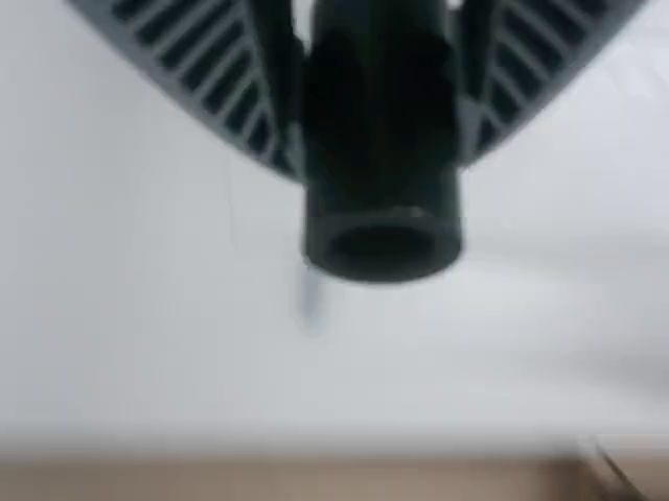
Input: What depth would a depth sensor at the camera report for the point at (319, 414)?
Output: 29.6 centimeters
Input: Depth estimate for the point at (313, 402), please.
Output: 29.7 centimeters
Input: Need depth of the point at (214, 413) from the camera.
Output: 30.3 centimeters
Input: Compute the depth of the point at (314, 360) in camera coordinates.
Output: 30.0 centimeters
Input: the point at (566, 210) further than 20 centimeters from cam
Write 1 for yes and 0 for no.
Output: 1
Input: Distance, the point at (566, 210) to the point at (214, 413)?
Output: 25.5 centimeters
